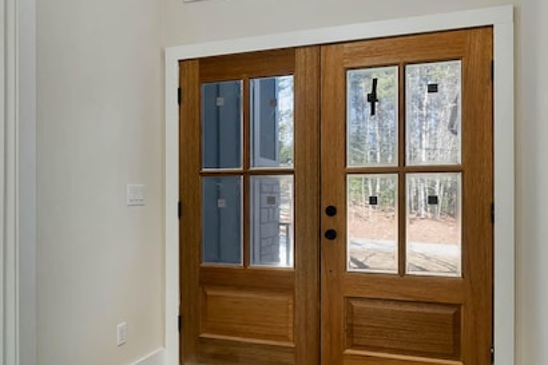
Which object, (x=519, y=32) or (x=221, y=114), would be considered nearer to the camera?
(x=519, y=32)

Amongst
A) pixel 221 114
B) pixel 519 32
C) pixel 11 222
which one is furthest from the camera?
pixel 221 114

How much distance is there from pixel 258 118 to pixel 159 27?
3.02ft

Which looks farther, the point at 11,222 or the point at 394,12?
the point at 394,12

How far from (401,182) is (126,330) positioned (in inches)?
70.0

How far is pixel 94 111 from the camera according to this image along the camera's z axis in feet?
7.58

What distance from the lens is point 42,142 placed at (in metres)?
1.98

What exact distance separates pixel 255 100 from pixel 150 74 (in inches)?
27.6

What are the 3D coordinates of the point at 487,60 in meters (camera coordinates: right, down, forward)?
(1.10, -0.62, 2.26)

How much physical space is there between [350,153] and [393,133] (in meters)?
0.26

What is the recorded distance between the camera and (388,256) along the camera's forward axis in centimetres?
242

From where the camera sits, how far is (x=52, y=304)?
2028mm

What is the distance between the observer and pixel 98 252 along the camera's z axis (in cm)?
233

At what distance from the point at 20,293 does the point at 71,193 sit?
52 centimetres

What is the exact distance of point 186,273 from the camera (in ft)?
9.23

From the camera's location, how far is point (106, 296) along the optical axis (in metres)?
2.38

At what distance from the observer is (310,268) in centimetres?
253

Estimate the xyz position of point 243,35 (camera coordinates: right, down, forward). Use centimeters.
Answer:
(-18, -90, 271)

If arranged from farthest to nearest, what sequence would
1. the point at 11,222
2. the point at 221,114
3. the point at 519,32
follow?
the point at 221,114 → the point at 519,32 → the point at 11,222

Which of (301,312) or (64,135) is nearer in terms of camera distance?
(64,135)

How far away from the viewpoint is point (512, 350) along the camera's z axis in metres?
2.18

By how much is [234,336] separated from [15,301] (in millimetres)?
1296

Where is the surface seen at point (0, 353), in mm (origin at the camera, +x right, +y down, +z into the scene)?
(-1150, 721, 1832)
